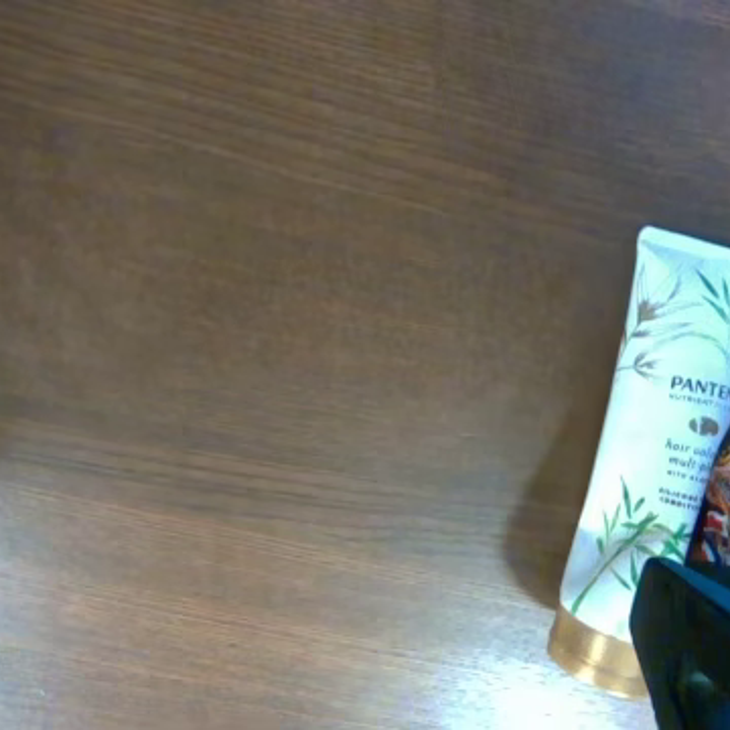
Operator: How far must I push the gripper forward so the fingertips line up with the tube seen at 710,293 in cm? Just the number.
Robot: 21.1
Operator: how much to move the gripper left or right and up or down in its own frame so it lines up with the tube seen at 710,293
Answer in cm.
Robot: right by 18.0, down by 2.8
